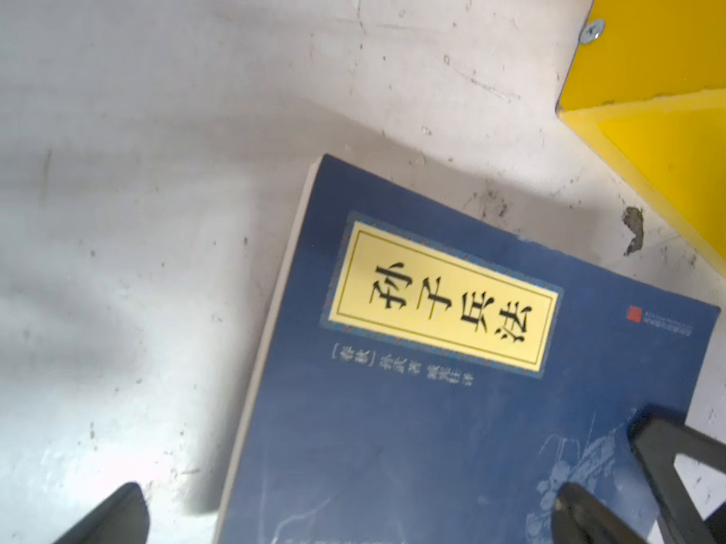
Taking depth into account, what's the distance between the point at (87, 38) and the point at (177, 502) (cm)? Answer in a sentence.
Answer: That's roughly 13.2 centimeters.
Looking at this photo, what's the depth of the point at (626, 338) (cm)? Tell me briefly.
Answer: Estimated at 17.2 centimeters.
What's the depth of the point at (190, 185) in this frame (cm)? Tell me briefly.
Answer: Around 12.0 centimeters.
What is the depth separation between the point at (177, 502) and the point at (661, 46), the farther of the two (cm)? Tell me briefly.
Answer: Roughly 2.8 centimeters farther from the camera.
